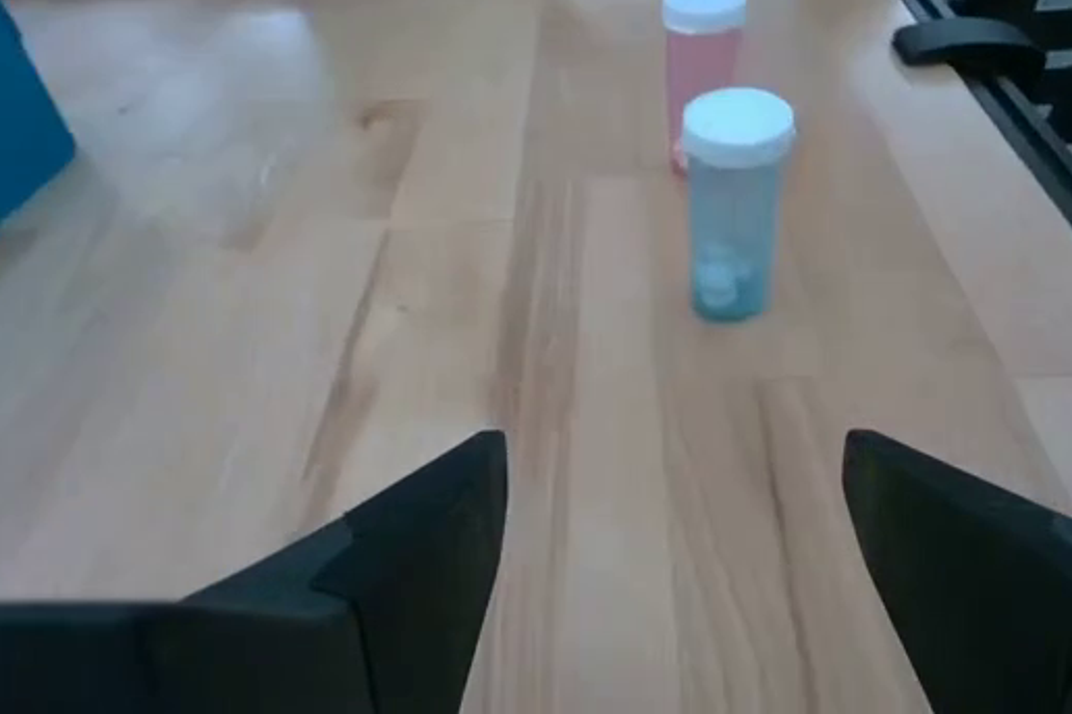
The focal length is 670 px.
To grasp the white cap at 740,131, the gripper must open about 1.0 in.
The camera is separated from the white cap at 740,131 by 6.1 in.
